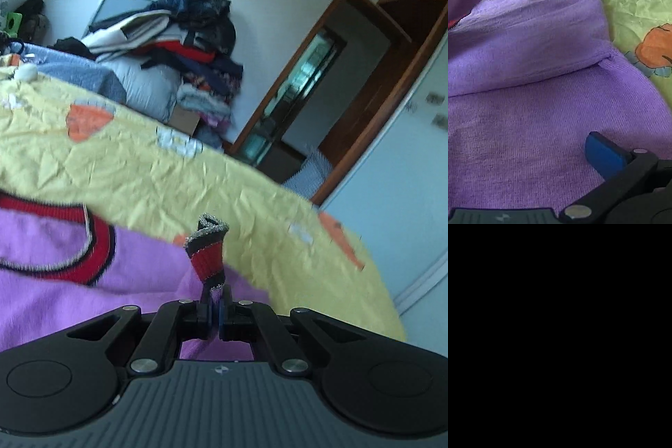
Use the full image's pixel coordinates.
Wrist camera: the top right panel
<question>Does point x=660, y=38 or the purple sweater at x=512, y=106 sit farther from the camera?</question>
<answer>point x=660, y=38</answer>
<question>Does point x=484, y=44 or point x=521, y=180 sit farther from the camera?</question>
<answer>point x=484, y=44</answer>
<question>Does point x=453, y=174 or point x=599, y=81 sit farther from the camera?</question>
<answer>point x=599, y=81</answer>
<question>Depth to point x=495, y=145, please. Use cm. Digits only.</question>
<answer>16.4</answer>
